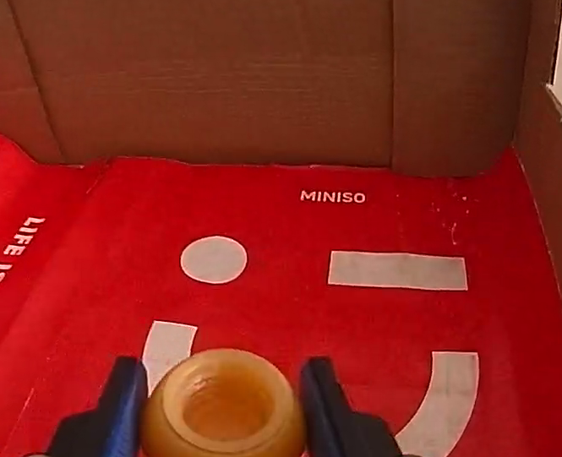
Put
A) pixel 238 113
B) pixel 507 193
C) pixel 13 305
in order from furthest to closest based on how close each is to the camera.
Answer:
1. pixel 238 113
2. pixel 507 193
3. pixel 13 305

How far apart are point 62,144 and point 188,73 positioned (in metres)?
0.108

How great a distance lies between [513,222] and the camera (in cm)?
23.7

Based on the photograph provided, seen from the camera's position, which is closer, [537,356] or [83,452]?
[83,452]

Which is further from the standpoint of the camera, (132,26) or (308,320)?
(132,26)

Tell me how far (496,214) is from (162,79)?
0.638 ft

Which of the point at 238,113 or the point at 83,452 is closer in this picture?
the point at 83,452

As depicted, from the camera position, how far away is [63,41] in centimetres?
26.8

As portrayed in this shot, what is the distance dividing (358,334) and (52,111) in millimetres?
232

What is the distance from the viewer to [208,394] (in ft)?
0.343

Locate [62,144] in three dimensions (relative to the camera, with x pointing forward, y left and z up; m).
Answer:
(0.319, 0.143, 0.057)

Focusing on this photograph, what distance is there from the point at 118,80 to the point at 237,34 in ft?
0.258

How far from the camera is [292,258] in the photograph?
250 millimetres

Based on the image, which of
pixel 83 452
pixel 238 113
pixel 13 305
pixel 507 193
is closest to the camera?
pixel 83 452

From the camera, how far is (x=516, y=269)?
219 millimetres

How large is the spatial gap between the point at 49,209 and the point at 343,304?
0.186m

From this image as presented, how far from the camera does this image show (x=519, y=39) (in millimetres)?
226

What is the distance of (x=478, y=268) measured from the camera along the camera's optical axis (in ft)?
0.771

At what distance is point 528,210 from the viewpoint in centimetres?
22.8

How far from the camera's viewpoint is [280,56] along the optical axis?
0.845 ft

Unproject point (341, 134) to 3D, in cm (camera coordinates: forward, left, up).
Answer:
(28.2, -3.4, 5.2)

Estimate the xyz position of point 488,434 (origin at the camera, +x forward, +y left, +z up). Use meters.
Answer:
(0.171, -0.079, -0.075)
